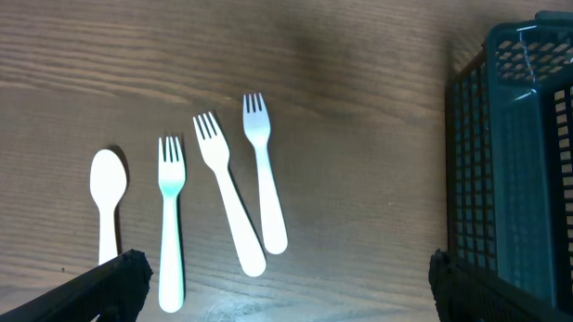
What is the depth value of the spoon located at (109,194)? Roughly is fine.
28 cm
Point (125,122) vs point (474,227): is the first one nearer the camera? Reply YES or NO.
NO
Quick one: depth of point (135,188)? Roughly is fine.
29 cm
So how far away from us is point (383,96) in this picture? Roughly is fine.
31 cm
